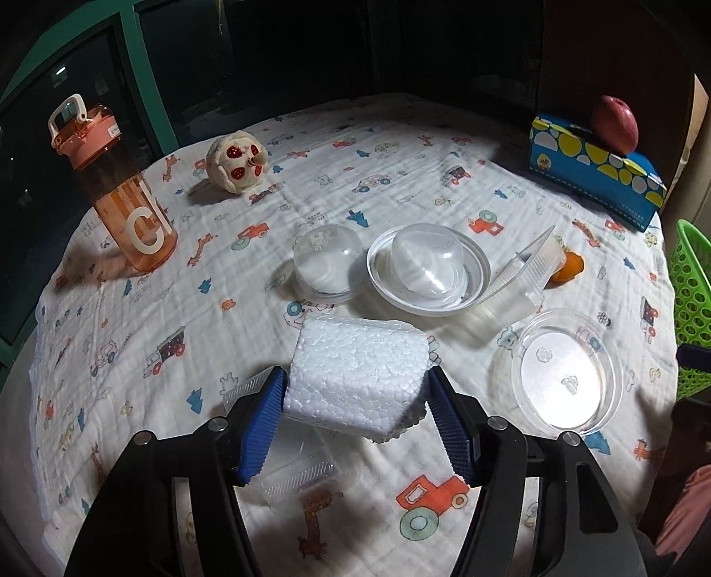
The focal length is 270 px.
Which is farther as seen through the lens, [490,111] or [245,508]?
[490,111]

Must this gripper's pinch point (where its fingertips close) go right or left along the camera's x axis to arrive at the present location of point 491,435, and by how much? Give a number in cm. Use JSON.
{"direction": "right", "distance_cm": 4.2}

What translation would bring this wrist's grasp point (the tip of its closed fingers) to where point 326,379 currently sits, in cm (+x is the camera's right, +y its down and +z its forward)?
(-1.1, -0.4, -2.4)

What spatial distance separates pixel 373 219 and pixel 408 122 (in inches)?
13.53

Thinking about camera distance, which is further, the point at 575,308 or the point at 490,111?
the point at 490,111

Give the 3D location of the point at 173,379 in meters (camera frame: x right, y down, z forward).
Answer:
(-0.144, 0.062, 0.177)

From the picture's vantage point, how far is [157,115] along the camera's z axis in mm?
301

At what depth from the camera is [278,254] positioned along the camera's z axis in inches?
9.69

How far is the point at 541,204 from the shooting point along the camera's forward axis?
0.259 meters

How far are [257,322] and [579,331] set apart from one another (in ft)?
0.842

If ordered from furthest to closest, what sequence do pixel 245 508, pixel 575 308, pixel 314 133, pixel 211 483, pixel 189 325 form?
pixel 314 133
pixel 189 325
pixel 575 308
pixel 245 508
pixel 211 483

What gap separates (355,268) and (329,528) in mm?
182

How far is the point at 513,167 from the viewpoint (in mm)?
315

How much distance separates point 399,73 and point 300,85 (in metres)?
0.323

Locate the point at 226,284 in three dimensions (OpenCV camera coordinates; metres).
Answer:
(-0.117, -0.016, 0.231)

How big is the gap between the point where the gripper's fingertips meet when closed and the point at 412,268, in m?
0.090

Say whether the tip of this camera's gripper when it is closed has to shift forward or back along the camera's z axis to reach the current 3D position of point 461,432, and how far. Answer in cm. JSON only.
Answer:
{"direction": "back", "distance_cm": 5.6}

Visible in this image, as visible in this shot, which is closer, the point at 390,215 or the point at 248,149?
the point at 390,215

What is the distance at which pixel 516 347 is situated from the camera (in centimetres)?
16.5

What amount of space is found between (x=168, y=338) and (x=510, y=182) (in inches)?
16.70

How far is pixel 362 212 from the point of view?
271mm

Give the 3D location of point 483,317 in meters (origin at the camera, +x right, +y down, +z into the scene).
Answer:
(0.093, 0.011, 0.183)

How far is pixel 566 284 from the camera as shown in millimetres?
189

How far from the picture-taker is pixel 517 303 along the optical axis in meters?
0.145

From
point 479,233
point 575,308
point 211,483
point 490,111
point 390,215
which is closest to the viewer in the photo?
point 211,483

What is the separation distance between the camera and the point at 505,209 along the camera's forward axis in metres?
0.257

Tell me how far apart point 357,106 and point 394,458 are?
66.9 cm
